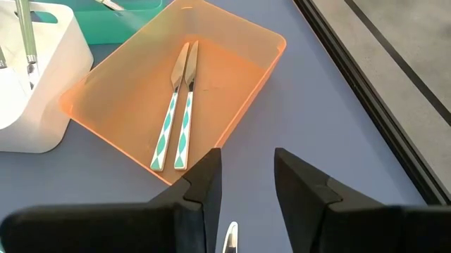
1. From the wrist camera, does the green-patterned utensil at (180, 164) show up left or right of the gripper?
Left, I think.
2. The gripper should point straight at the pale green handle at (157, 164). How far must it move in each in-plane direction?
Slide 3.7 inches left and 3.6 inches down.
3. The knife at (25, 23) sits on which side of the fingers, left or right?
From what I can see, left.
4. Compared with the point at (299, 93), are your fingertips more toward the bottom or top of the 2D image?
The fingertips are nearer the bottom of the 2D image than the point at (299, 93).
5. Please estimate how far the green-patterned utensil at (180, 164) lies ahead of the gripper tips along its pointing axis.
6.1 inches along the approach axis.
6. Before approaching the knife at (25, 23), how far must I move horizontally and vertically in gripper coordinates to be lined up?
Move 10.6 inches left and 3.0 inches up.
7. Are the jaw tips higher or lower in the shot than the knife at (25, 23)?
In the shot, the jaw tips appear lower than the knife at (25, 23).
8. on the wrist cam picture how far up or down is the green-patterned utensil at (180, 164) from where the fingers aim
Nudge it 3.6 inches down.
